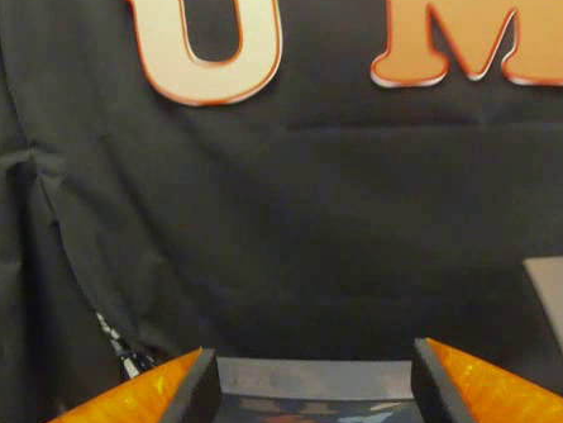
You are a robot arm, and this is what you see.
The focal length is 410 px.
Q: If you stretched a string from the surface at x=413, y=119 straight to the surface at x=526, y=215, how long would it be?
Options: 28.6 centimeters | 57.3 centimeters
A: 28.6 centimeters
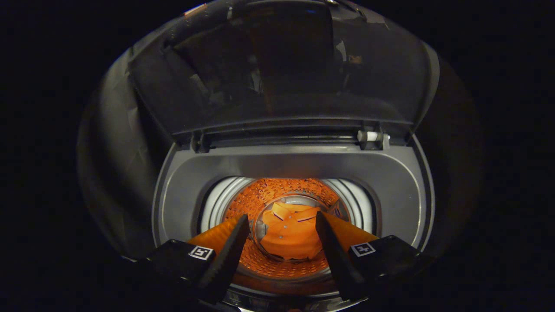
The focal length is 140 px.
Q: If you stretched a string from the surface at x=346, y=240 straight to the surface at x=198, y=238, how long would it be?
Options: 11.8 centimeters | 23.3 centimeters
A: 11.8 centimeters
